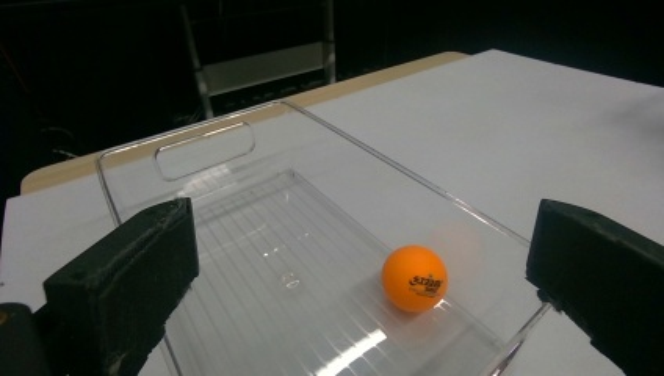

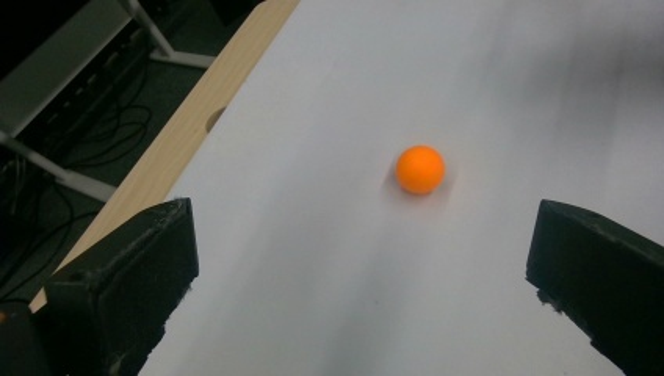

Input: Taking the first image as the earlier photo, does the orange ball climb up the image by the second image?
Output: Yes.
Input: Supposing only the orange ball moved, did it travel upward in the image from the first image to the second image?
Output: Yes.
